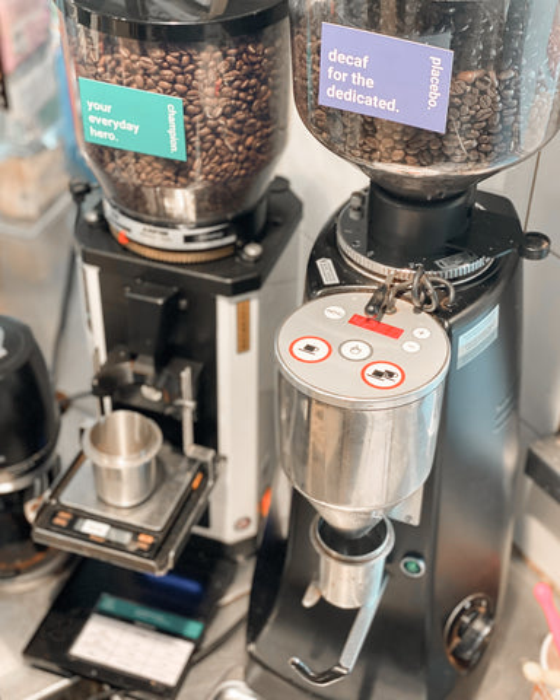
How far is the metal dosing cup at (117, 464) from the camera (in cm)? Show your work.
Edge pixels: (122, 409), (122, 508)
Actual span: about 8.9 cm
Apparent span = 508 - 409 = 99 px
Focal length: about 990 px
Depth = focal length * actual span / apparent span = 990 * 8.9 / 99 = 89.0 cm
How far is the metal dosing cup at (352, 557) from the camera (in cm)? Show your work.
Edge pixels: (327, 523), (328, 603)
Actual span: about 5.9 cm
Apparent span = sqrt((328 - 327)^2 + (603 - 523)^2) = 80 px
Depth = focal length * actual span / apparent span = 990 * 5.9 / 80 = 73.0 cm
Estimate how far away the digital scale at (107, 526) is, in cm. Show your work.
Edge pixels: (56, 482), (197, 522)
Actual span: about 13.1 cm
Apparent span = sqrt((197 - 56)^2 + (522 - 482)^2) = 147 px
Depth = focal length * actual span / apparent span = 990 * 13.1 / 147 = 88.2 cm
